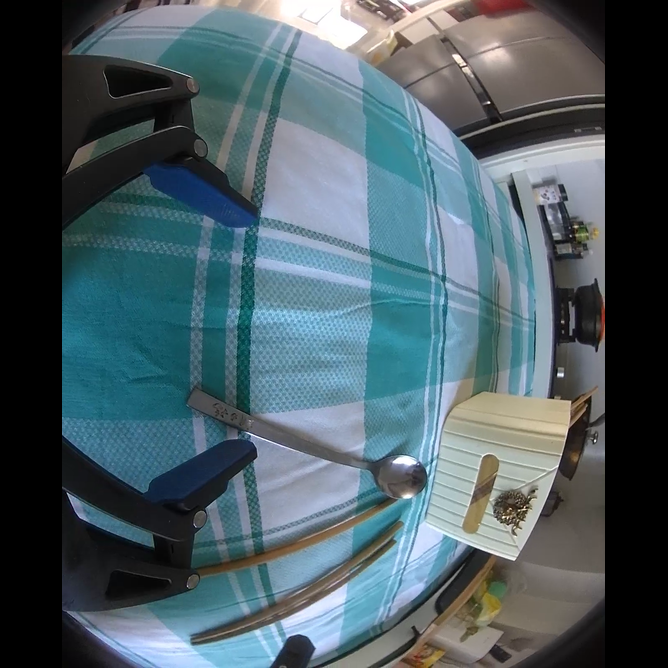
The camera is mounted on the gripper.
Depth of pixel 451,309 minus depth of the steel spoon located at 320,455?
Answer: 3.3 in farther.
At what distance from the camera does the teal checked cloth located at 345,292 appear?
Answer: Approximately 5.9 in.
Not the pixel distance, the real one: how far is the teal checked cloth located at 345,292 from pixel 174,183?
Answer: Somewhere around 4.3 in.
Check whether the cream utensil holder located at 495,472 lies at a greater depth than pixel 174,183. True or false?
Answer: true
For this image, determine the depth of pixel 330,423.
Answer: It's 5.7 in away.
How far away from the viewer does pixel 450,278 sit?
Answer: Looks like 8.8 in.
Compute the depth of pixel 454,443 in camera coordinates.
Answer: Estimated at 8.2 in.
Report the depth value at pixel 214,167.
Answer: 2.8 in from the camera.
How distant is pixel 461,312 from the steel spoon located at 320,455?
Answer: Best guess: 7.6 in.
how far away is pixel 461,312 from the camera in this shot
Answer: That's 9.3 in.
